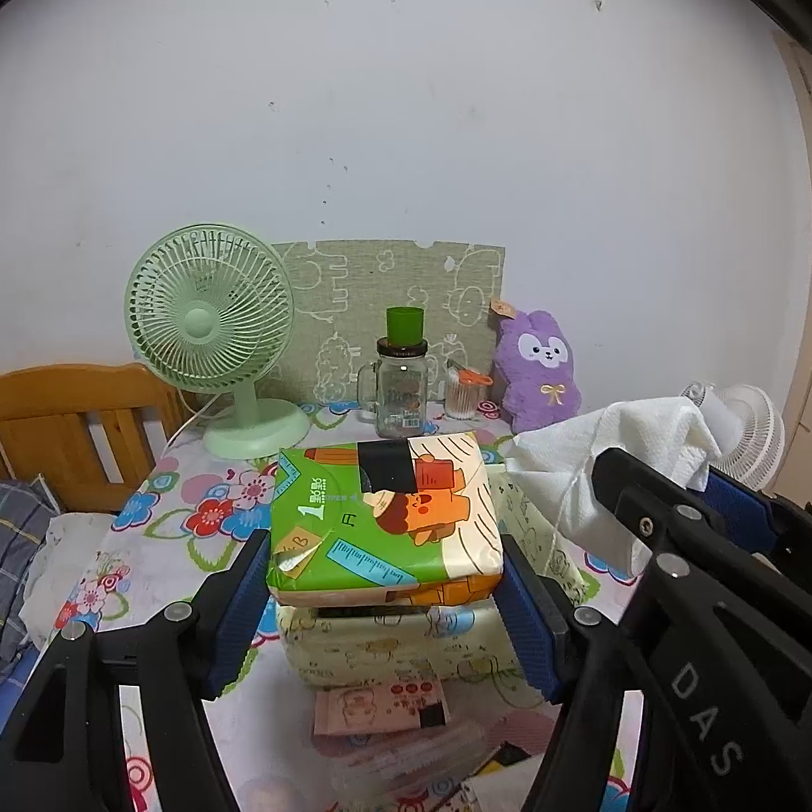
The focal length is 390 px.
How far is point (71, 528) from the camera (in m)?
0.508
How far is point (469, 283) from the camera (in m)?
0.602
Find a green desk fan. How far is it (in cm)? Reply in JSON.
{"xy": [207, 305], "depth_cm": 37.8}
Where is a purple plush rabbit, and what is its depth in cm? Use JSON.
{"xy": [533, 356], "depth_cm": 56.3}
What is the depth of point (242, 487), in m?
0.469
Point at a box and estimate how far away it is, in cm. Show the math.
Pixel: (381, 523)
Endpoints: (271, 536), (495, 515)
Size in the image = √((495 - 271)² + (536 - 515)²) = 225 px
Actual size ≈ 6.7 cm
Distance from the camera = focal length · actual size / size in the image = 390 · 6.7 / 225 = 11.6 cm
